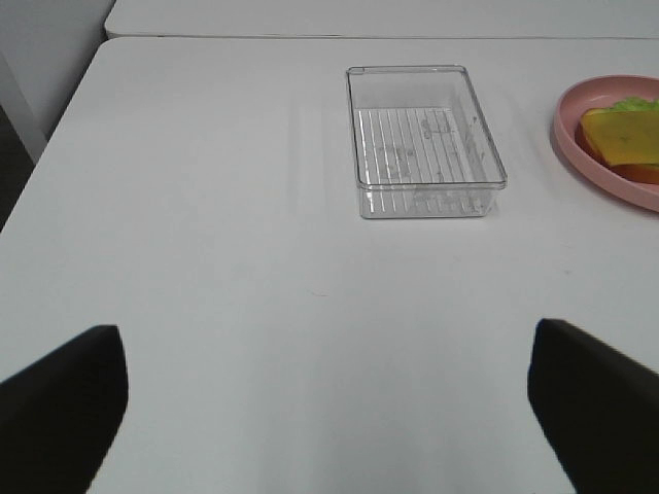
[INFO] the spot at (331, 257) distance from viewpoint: 44.7cm
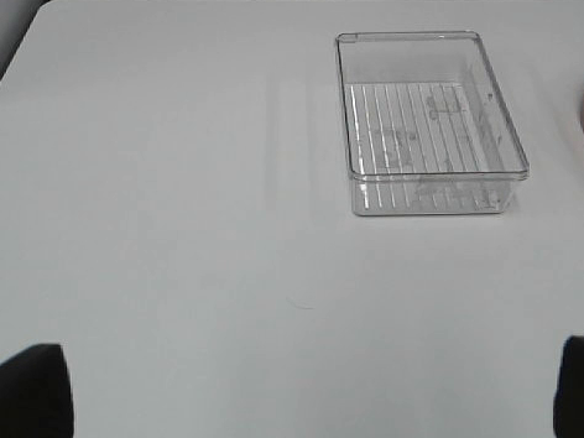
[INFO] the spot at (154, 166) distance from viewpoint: 51.5cm
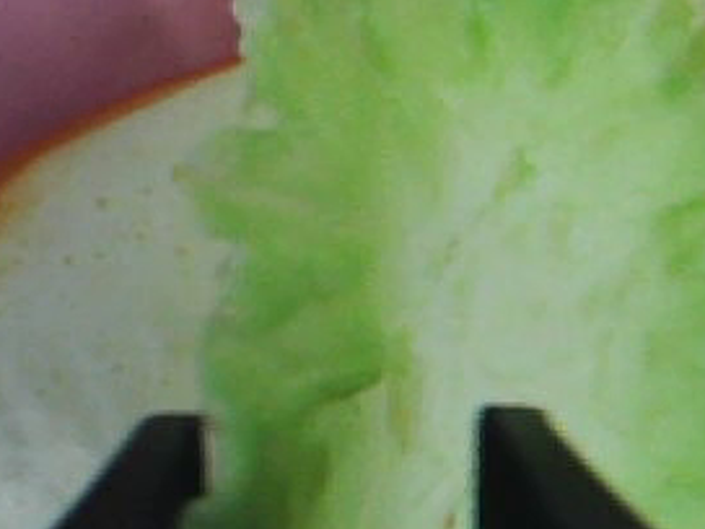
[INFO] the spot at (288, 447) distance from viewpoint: 11.2cm
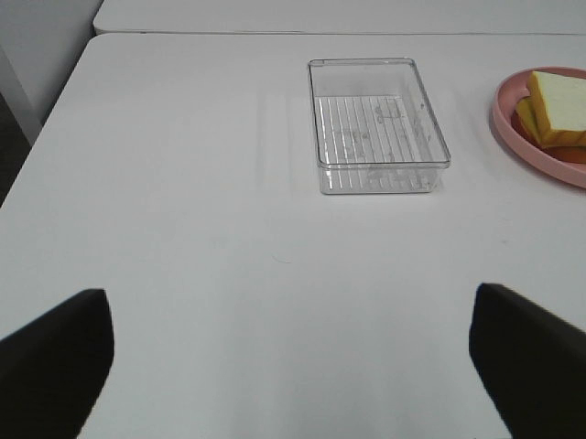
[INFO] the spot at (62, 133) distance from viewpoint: 53.5cm
